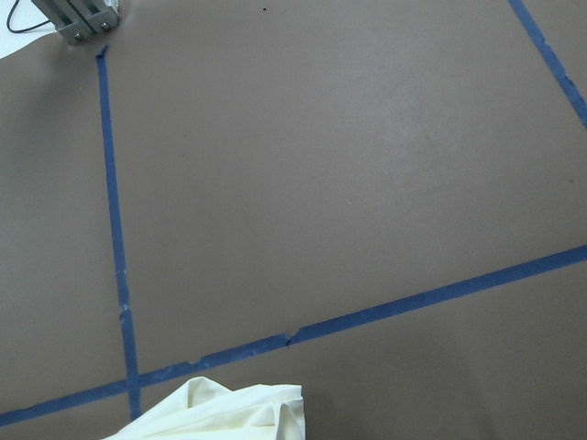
### Which is at a greater distance from the camera, the surface at 492,291 or the surface at 168,55?
The surface at 168,55

### Let me check the distance from the surface at 166,148 to the surface at 268,56. [centimetres]
Around 13.2 centimeters

### Compute the norm of the vector from the surface at 203,40 to the surface at 317,60. [centimetres]
Around 12.7 centimeters

### What's the depth of the surface at 203,40 in this frame, in centimetres?
Around 43.6 centimeters

